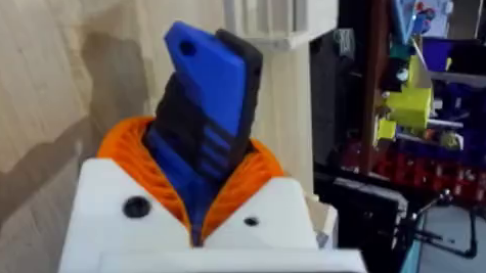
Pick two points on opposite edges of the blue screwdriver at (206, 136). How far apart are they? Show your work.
True size ≈ 4.7 cm
Edge pixels: (149, 125), (249, 145)
Apparent size = √((249 - 149)² + (145 - 125)²) = 102 px
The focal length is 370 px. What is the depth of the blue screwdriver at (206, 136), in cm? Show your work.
Depth = focal length · true size / apparent size = 370 · 4.7 / 102 = 17.0 cm
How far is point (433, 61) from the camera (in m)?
1.453
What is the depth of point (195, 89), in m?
0.174
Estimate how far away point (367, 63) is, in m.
1.123
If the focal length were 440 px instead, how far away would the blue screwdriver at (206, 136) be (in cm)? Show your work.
Depth = focal length · true size / apparent size = 440 · 4.7 / 102 = 20.3 cm
